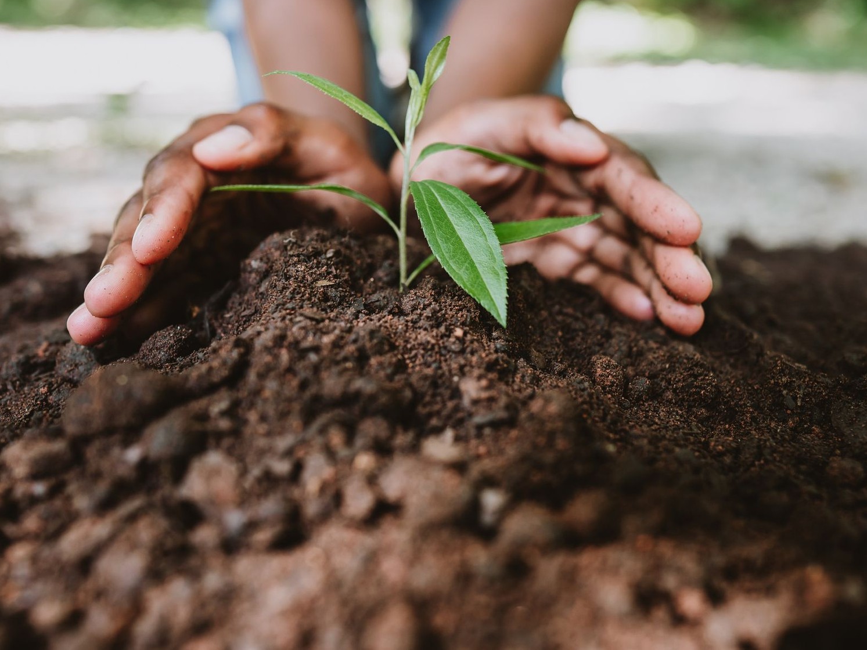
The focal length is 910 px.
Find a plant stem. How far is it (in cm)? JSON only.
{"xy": [403, 217], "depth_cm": 36.2}
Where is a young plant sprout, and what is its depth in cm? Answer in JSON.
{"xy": [439, 201], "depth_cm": 34.4}
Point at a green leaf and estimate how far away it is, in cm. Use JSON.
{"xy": [312, 188], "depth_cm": 33.4}
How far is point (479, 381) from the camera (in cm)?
31.2
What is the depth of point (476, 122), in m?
0.460
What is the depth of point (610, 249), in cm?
44.6
